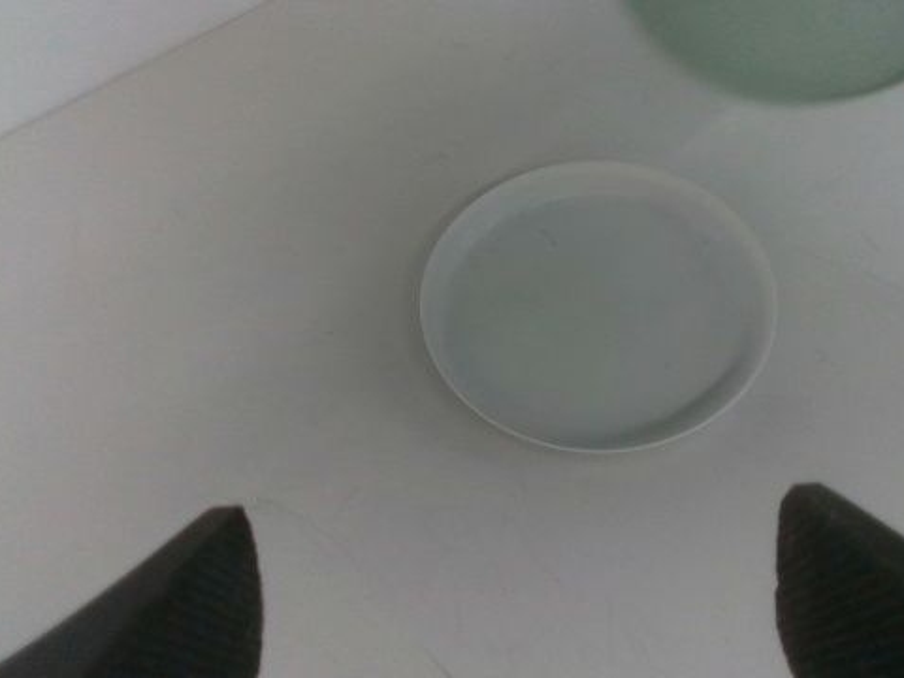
Using the camera on my hand, how far up or down is the green bowl at [801, 46] from where I point, in inches? A rough figure will do. -> up 2 in
How far must I translate sideways so my jaws align with the white bowl at [597, 307], in inches? A rough figure will do. -> right 2 in
If the end effector travels 5.6 in straight along where it's pointed, does it stop short of the white bowl at [597, 307]? -> yes
Would you say the green bowl at [801, 46] is left or right of the gripper? -> right
